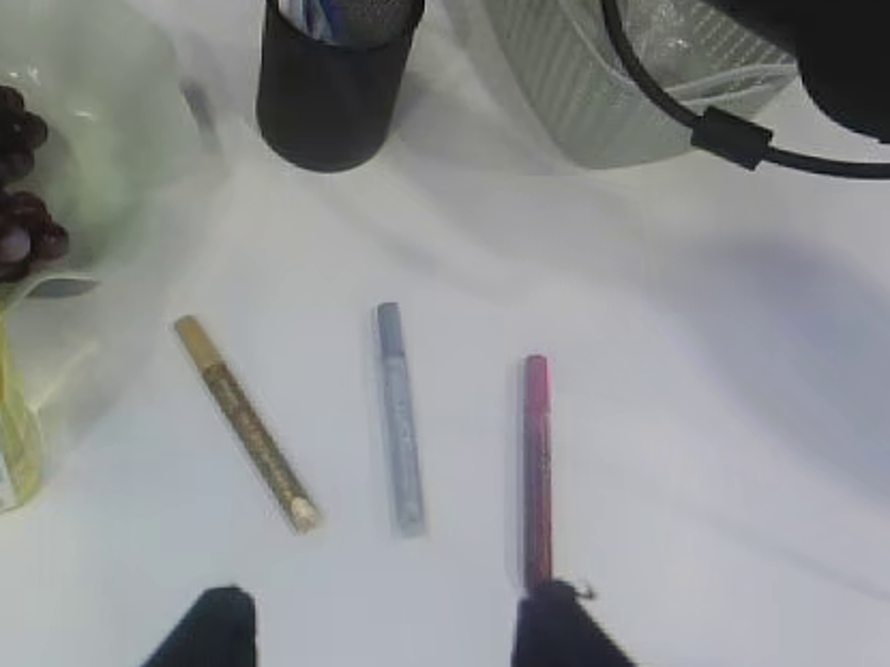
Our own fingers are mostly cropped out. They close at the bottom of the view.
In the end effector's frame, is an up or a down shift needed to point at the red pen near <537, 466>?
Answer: down
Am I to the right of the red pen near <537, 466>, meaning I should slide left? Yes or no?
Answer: no
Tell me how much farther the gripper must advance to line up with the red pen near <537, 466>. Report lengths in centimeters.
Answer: 39.2
